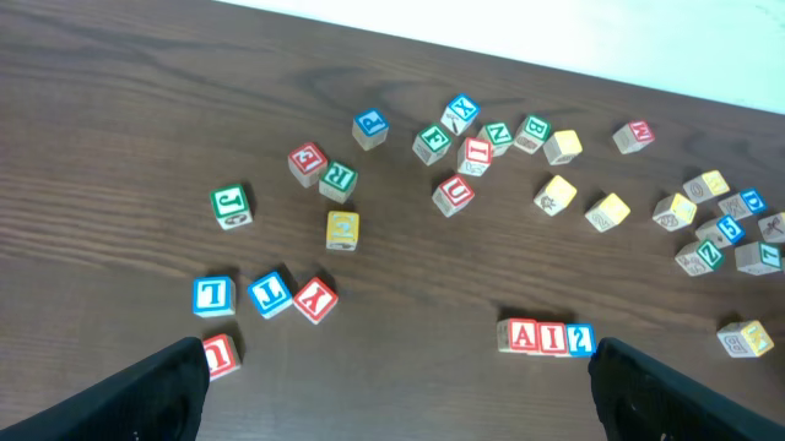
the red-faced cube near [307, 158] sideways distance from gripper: left: 9.1 cm
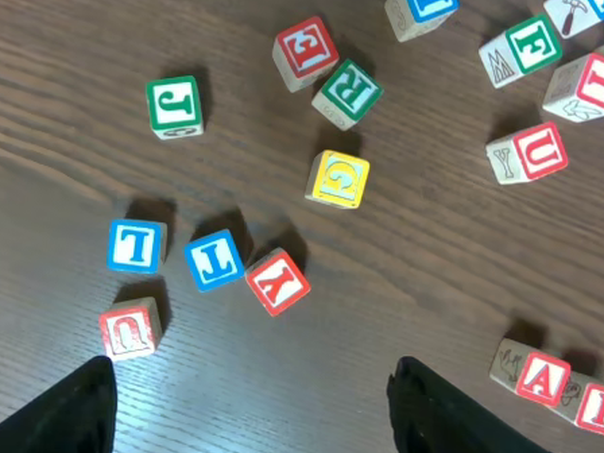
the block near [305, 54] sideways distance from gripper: right: 3.3 cm
